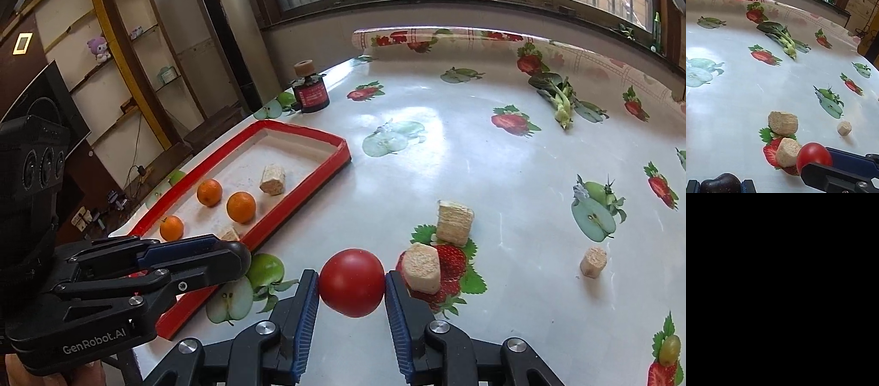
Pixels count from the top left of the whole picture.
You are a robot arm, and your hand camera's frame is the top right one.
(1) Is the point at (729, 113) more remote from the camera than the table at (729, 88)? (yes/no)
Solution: no
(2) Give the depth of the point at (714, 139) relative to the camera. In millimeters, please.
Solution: About 235 mm.
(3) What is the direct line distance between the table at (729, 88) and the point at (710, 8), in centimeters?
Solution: Close to 38.6 cm.
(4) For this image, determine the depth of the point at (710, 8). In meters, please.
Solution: Looks like 0.575 m.
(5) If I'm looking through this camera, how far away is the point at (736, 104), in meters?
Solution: It's 0.299 m away.
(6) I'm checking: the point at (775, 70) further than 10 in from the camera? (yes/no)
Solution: yes
